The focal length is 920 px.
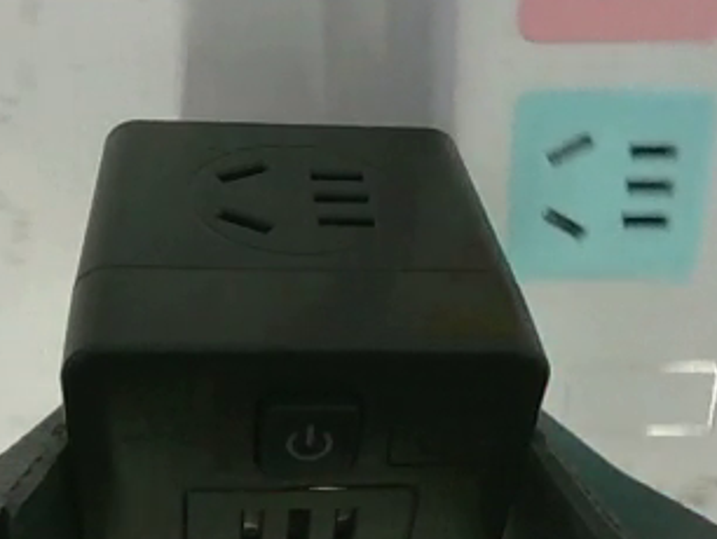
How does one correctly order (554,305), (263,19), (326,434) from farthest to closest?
(554,305) > (263,19) > (326,434)

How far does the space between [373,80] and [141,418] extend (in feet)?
0.340

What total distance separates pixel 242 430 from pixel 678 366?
0.132 m

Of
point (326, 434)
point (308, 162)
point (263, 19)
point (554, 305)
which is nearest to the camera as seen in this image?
point (326, 434)

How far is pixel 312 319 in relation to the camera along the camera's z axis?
0.108m

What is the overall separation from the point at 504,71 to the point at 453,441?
0.097 m

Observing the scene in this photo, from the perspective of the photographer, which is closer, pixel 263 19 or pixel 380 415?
pixel 380 415

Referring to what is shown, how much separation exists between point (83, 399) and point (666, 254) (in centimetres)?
13.7

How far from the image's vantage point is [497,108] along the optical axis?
0.189 m

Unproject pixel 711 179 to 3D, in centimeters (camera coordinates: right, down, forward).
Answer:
(7.2, -1.8, 19.3)

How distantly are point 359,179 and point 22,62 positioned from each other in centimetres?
9.2

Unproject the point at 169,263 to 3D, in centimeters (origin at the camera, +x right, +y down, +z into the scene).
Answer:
(-2.4, -0.1, 11.6)

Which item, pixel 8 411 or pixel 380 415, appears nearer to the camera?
pixel 380 415

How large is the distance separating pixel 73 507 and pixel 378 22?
0.112 meters

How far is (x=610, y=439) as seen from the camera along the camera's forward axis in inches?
8.50

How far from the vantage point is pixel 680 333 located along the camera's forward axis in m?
0.206

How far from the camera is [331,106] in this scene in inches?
7.48

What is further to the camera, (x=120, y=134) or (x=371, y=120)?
(x=371, y=120)

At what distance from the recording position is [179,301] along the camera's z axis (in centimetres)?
10.9

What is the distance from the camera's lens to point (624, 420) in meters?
0.214

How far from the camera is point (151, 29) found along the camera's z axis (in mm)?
185

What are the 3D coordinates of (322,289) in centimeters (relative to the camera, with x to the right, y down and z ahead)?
(-0.5, 0.3, 11.3)

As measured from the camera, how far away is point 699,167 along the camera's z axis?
0.192m
